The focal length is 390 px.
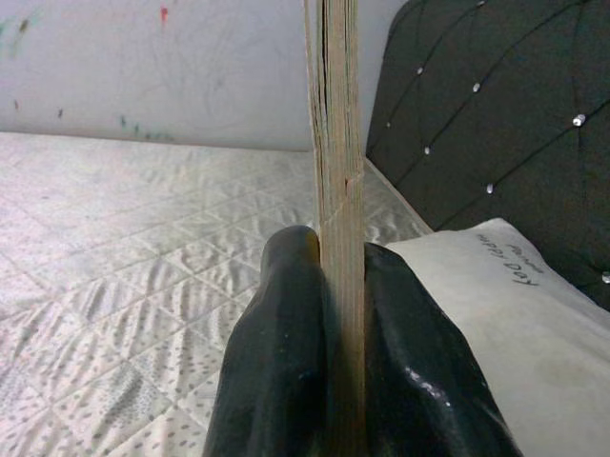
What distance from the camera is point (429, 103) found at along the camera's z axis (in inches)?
40.66

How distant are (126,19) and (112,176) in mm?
510

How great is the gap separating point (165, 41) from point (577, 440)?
1.361 m

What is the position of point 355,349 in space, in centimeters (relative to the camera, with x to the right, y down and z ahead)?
(0.9, 2.4, 7.5)

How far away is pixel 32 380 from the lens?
1.642 ft

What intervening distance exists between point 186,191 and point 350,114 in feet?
3.324

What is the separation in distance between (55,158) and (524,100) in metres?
1.206

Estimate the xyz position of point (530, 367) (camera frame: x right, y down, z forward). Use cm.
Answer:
(23.8, 15.1, 41.5)

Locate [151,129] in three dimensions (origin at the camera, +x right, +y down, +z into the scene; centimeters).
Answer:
(-54.9, -33.9, 133.6)

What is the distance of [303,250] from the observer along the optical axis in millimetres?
84

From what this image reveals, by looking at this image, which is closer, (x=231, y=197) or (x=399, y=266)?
(x=399, y=266)

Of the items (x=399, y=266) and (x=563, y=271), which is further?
(x=563, y=271)

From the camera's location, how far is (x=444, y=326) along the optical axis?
0.066 m

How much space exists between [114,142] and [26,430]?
1.036 meters

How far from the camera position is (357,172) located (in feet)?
0.261

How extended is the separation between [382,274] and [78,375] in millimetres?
575

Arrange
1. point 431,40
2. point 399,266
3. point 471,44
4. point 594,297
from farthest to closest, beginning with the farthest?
point 431,40 > point 471,44 > point 594,297 > point 399,266

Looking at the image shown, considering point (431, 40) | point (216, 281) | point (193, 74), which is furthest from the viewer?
point (193, 74)

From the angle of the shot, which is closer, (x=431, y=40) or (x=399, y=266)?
(x=399, y=266)

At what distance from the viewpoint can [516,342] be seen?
44.3 centimetres

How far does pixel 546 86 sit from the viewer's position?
2.213 ft

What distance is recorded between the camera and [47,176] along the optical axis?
1.007 meters

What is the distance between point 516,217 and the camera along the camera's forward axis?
2.429 ft
